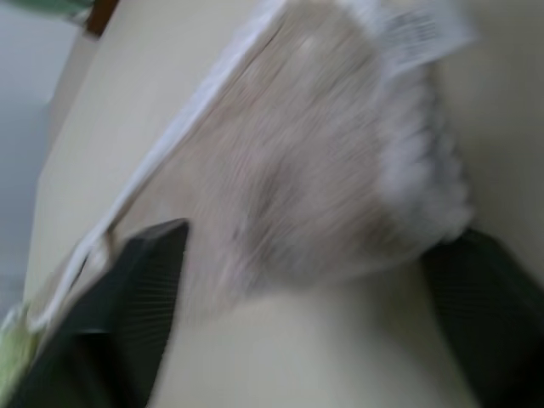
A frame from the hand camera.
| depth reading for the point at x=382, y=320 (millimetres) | 94 |
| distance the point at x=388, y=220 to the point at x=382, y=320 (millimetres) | 33 |
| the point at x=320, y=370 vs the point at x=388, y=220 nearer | point at x=388, y=220 |
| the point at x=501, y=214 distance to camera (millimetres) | 78 |
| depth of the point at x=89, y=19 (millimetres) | 482 |
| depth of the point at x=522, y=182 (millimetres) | 77 |
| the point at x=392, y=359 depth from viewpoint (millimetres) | 92 |
